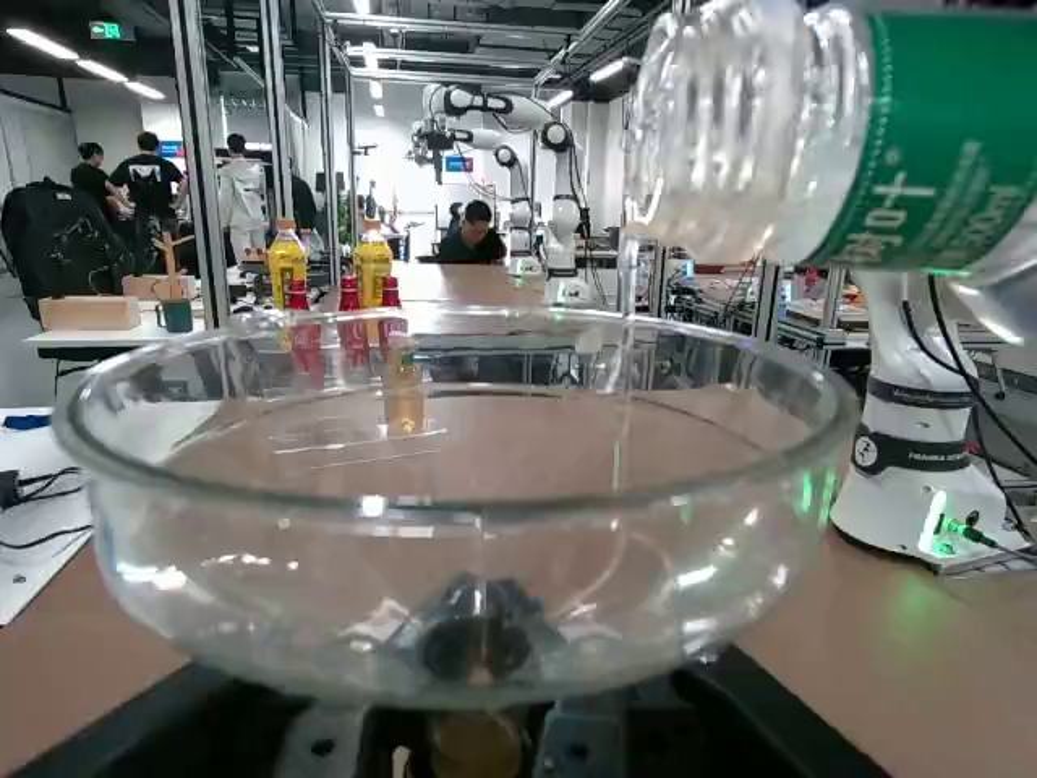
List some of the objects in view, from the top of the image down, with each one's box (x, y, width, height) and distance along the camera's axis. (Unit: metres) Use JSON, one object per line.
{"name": "yellow bottle", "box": [269, 219, 37, 91], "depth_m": 1.020}
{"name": "yellow bottle", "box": [355, 219, 37, 89], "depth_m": 1.035}
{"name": "red bottle", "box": [339, 276, 30, 92], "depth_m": 0.209}
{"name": "red bottle", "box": [287, 279, 37, 110], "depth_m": 0.197}
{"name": "cardboard box", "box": [39, 297, 102, 34], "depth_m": 1.916}

